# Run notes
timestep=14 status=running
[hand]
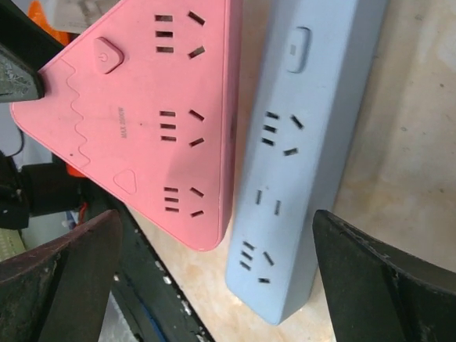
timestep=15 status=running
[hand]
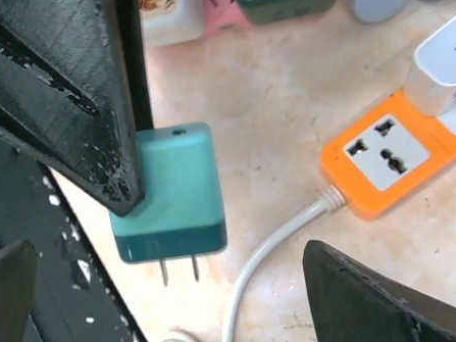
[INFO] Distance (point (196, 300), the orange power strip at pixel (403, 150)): 16 centimetres
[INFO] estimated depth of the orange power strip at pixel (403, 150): 26 centimetres
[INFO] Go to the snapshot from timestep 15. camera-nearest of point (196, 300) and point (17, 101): point (17, 101)
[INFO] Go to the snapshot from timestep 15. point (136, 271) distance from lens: 30 centimetres
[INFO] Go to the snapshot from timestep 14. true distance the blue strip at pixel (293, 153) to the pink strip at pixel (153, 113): 7 centimetres
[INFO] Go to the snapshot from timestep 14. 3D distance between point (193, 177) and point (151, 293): 21 centimetres
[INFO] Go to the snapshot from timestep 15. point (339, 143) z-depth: 27 centimetres
